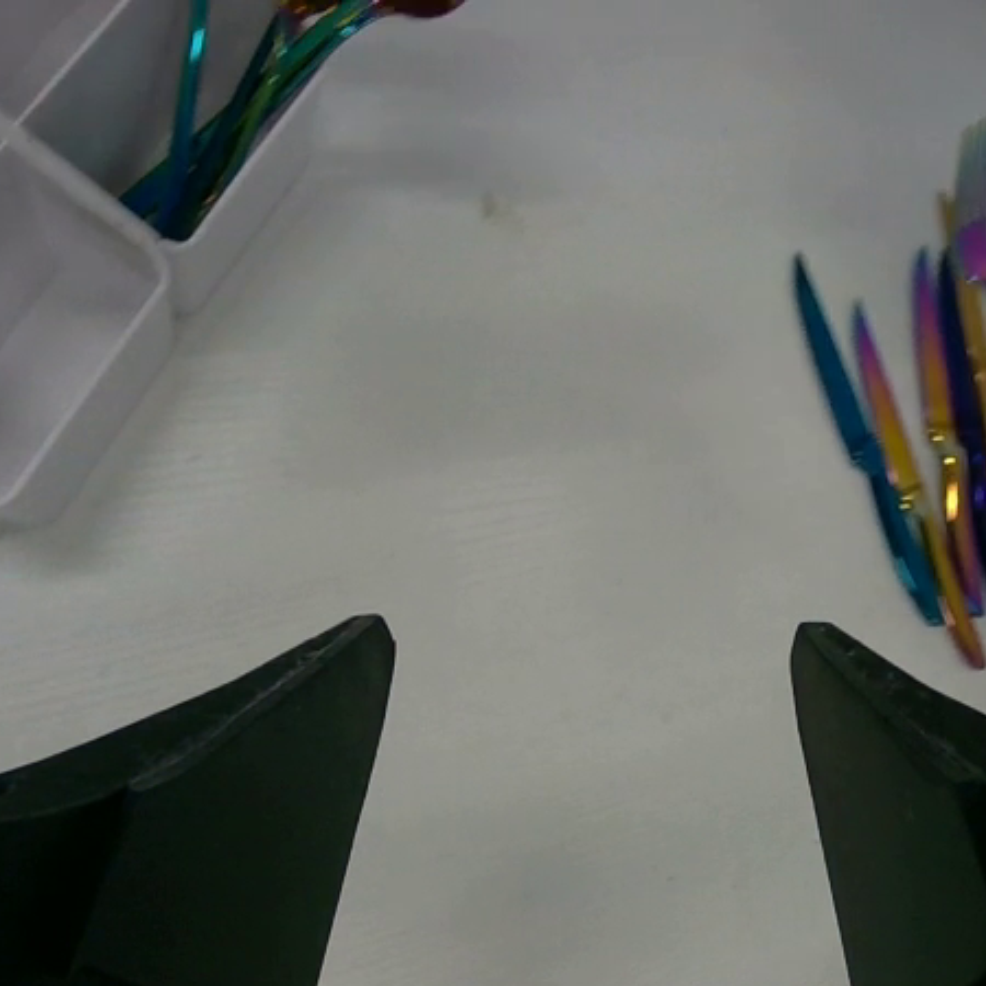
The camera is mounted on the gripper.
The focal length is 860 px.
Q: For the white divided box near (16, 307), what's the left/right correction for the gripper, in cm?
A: Left: 20.4 cm.
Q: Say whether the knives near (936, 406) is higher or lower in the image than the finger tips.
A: Higher.
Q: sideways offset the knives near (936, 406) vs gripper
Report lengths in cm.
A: Right: 18.1 cm.
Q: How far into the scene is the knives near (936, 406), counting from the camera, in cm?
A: 48.2 cm.
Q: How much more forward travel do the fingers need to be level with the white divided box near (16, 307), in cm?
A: 16.3 cm.
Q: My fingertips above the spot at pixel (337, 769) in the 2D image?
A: Yes.
